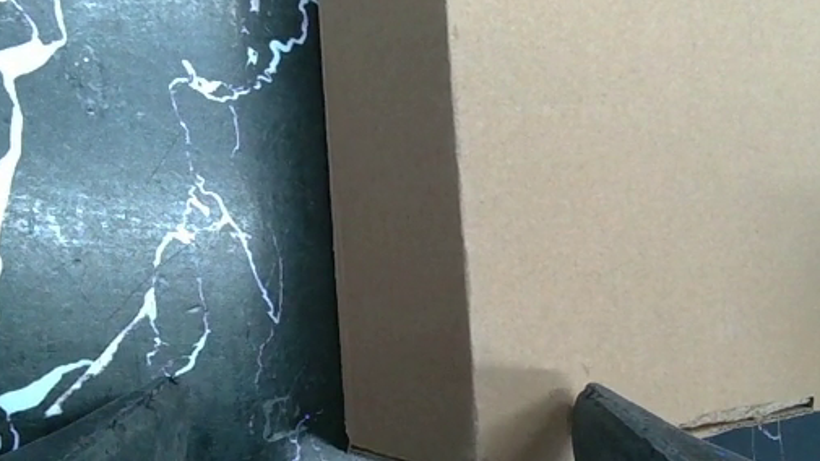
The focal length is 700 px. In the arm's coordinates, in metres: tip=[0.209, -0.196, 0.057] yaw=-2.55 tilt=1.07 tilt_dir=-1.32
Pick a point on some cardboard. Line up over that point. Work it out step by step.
Cardboard: at (609, 85)
Spot straight below the gripper: (295, 395)
Gap right in the picture ≈ 0.047 m
Gap up in the picture ≈ 0.071 m
Picture right, in the arm's axes = (cos(yaw), sin(yaw)) = (cos(-2.55), sin(-2.55)) = (-0.830, -0.558)
Picture up, in the arm's axes = (-sin(yaw), cos(yaw)) = (0.558, -0.830)
Move = gap right × picture right + gap up × picture up = 0.047 × (-0.830, -0.558) + 0.071 × (0.558, -0.830) = (0.001, -0.085) m
Target = tip + move = (0.209, -0.196) + (0.001, -0.085) = (0.210, -0.281) m
Distance to move = √(0.001² + (-0.085)²) = 0.085 m
Lined up before the move (within 0.02 m)? 0.085 ≥ 0.02, so no
